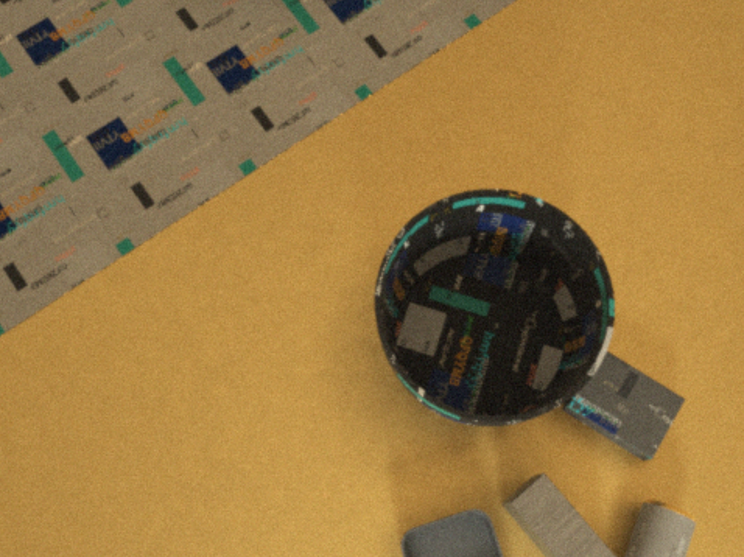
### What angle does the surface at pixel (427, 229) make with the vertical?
4°

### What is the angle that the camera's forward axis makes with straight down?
16°

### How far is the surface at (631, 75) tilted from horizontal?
0°

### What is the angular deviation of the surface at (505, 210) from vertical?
3°

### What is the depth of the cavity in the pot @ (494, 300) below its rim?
13.6 centimeters

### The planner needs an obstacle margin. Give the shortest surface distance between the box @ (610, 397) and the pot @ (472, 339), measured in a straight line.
1.4 centimeters

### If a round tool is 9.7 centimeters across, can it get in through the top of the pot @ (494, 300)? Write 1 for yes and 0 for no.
1

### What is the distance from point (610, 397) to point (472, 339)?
15.5 centimeters

